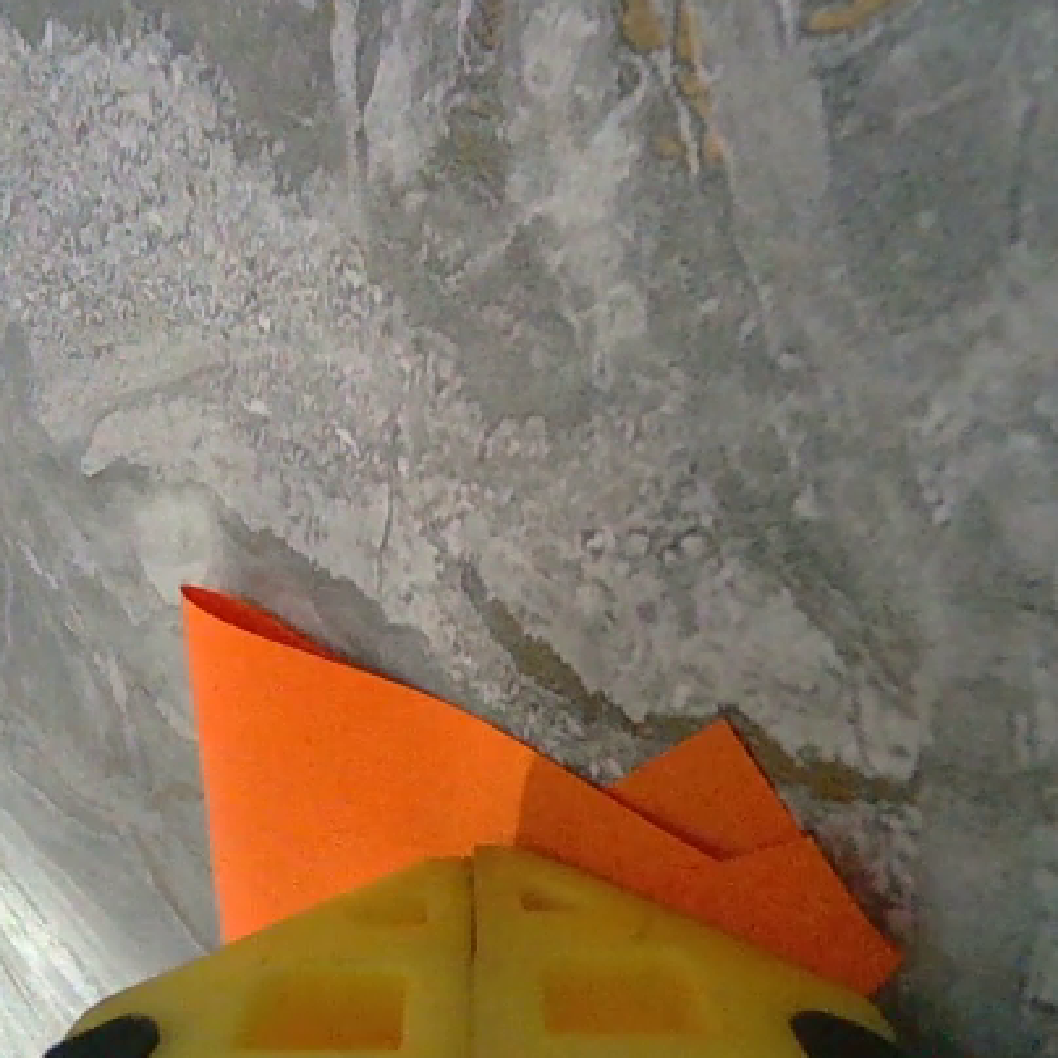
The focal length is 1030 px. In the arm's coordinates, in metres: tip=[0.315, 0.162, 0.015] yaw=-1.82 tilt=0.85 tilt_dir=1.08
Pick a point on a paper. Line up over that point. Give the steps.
Paper: pixel (360, 781)
Where the gripper would land: (499, 890)
Gap right in the image: about -0.019 m
Gap up in the image: about 0.005 m
Image right, in the arm's axes = (cos(yaw), sin(yaw)) = (cos(-1.82), sin(-1.82)) = (-0.247, -0.969)
Image up, in the arm's axes = (-sin(yaw), cos(yaw)) = (0.969, -0.247)
Move = gap right * image right + gap up * image up = -0.019 * (-0.247, -0.969) + 0.005 * (0.969, -0.247) = (0.010, 0.017) m
New position = tip + move = (0.315, 0.162) + (0.010, 0.017) = (0.325, 0.179) m
Distance to move = sqrt(0.010^2 + 0.017^2) = 0.01972 m
Lined up to begin with (within 0.02 m)? 0.01972 < 0.02, so yes
